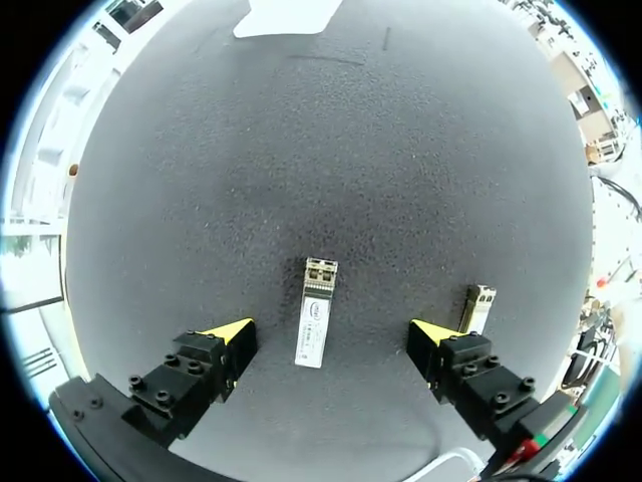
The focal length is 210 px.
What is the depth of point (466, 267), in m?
0.10
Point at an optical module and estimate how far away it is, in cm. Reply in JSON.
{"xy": [315, 326], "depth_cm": 9.7}
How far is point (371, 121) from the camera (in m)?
0.10
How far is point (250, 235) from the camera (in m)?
0.10
